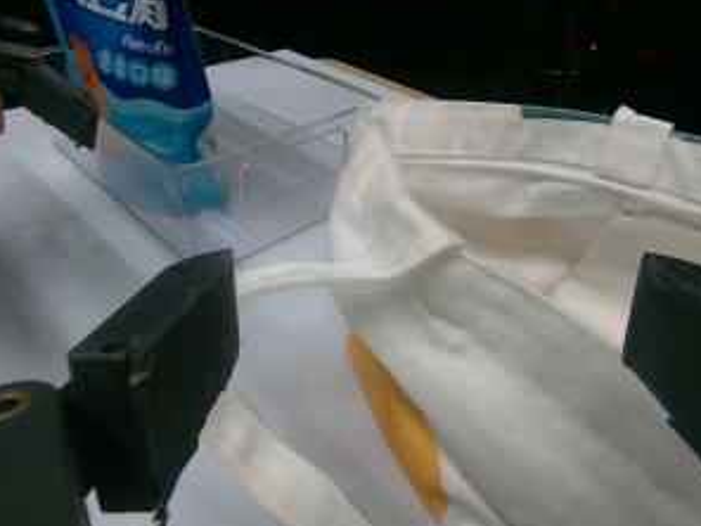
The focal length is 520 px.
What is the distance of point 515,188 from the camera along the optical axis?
254 millimetres

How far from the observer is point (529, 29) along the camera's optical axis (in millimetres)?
1411

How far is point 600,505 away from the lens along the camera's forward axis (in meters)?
0.129

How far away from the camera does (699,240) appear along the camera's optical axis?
21.9 cm

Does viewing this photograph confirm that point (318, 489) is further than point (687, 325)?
Yes

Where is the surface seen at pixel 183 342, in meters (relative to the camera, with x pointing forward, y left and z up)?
(0.077, 0.024, -0.012)

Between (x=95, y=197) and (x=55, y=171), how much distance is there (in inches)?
2.46

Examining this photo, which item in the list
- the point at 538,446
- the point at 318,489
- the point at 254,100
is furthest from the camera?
the point at 254,100

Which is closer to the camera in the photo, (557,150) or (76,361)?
(76,361)

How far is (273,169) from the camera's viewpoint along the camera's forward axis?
43.2 cm

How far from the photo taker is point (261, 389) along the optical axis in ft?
0.845

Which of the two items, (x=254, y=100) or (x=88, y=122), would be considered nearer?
(x=88, y=122)

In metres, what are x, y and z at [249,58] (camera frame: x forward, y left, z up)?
(0.668, 0.129, 0.264)

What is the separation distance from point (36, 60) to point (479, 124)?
0.687ft

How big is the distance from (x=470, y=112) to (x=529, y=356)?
0.142 meters

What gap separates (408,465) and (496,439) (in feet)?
0.228

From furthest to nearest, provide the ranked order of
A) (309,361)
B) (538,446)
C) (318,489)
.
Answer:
1. (309,361)
2. (318,489)
3. (538,446)

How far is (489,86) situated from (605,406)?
5.212 ft

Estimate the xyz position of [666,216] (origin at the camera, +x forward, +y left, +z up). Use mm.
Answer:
(219, -140, 20)

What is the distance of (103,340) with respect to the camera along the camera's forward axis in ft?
0.223

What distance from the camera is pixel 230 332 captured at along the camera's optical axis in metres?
0.096

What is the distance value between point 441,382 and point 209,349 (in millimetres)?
96

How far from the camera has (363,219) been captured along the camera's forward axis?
0.666 ft
